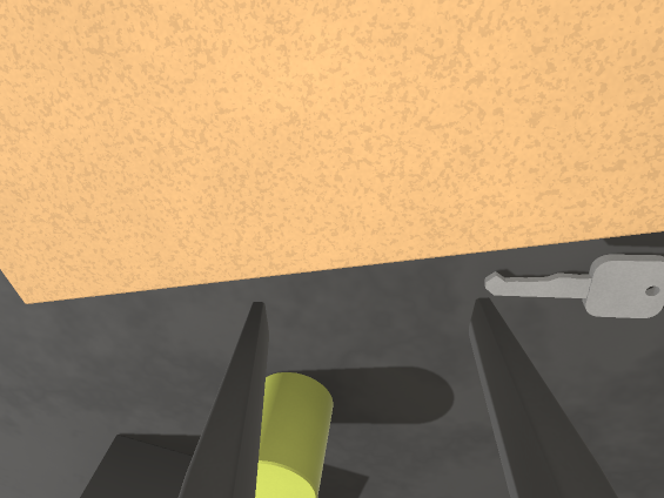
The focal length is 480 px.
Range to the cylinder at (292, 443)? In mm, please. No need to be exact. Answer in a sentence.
Looking through the camera, the cylinder at (292, 443) is about 177 mm away.
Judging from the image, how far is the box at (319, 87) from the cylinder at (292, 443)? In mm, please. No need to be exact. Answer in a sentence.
A straight line from the box at (319, 87) to the cylinder at (292, 443) would be 142 mm long.
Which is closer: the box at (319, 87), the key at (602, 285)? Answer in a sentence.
Of the box at (319, 87) and the key at (602, 285), the lower depth value goes to the box.
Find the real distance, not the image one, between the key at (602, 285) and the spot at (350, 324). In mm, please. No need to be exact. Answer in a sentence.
The straight-line distance between the key at (602, 285) and the spot at (350, 324) is 85 mm.
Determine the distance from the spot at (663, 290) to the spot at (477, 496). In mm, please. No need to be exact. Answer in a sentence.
The distance separating the spot at (663, 290) and the spot at (477, 496) is roughly 137 mm.
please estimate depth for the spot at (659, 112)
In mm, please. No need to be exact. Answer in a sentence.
Measured from the camera, the spot at (659, 112) is 68 mm away.
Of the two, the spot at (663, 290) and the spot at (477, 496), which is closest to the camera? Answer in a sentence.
Of the spot at (663, 290) and the spot at (477, 496), the lower depth value goes to the spot at (663, 290).
